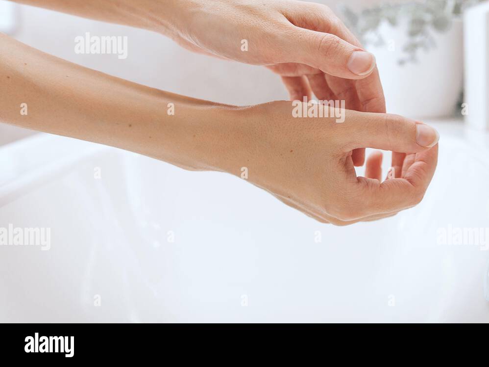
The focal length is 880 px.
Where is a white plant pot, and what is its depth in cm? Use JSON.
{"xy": [421, 73], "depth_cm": 90.2}
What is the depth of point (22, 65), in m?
0.52
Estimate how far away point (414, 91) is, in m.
0.91
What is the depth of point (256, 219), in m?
0.74
